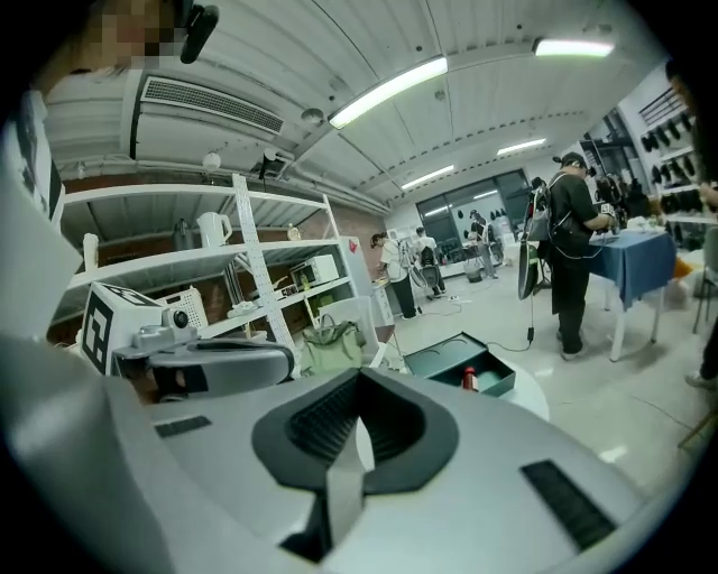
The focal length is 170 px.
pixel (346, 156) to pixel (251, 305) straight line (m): 2.65
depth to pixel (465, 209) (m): 3.84
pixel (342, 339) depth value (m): 1.10
